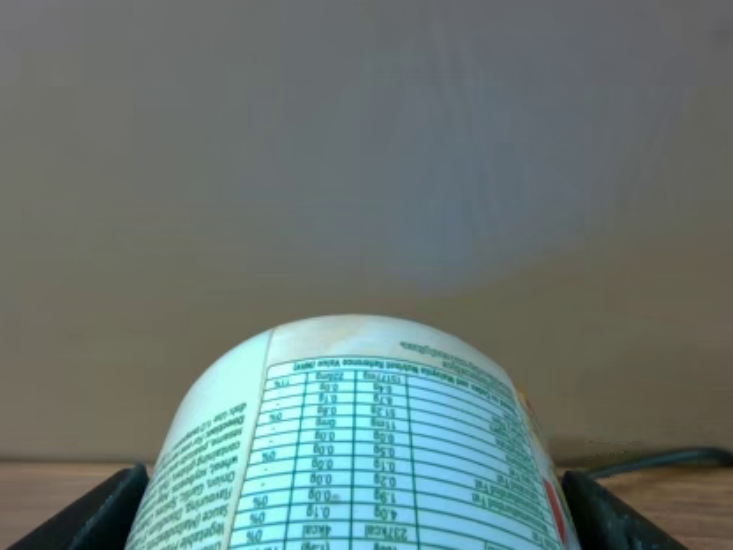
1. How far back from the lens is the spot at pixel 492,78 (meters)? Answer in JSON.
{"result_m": 0.182}
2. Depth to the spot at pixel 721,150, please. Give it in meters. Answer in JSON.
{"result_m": 0.180}
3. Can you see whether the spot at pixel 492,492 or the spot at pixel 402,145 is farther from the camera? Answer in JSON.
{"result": "spot at pixel 402,145"}
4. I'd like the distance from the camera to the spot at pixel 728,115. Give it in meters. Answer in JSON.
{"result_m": 0.173}
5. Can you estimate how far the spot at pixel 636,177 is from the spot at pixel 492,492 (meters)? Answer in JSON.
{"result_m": 0.156}
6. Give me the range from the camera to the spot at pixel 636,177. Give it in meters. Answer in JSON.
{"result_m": 0.191}
